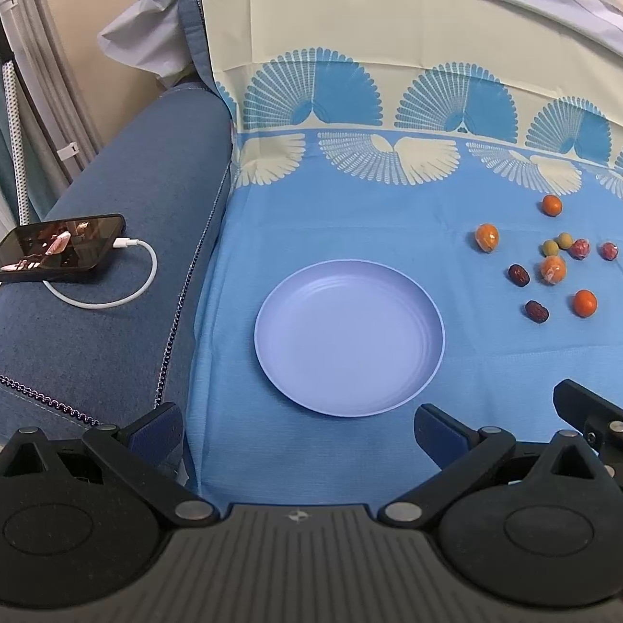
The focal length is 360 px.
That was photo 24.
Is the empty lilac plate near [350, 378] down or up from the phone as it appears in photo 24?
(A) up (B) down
(B) down

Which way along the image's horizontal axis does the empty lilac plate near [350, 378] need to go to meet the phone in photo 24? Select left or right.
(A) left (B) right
(A) left

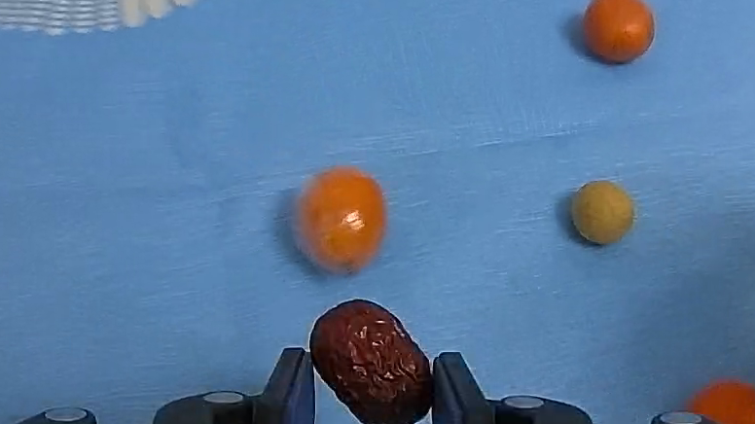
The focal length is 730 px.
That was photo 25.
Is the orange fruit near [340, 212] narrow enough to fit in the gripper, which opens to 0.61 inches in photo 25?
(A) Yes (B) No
(B) No

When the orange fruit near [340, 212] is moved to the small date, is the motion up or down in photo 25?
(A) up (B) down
(B) down

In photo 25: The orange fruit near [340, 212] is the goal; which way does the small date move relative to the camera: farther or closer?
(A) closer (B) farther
(B) farther

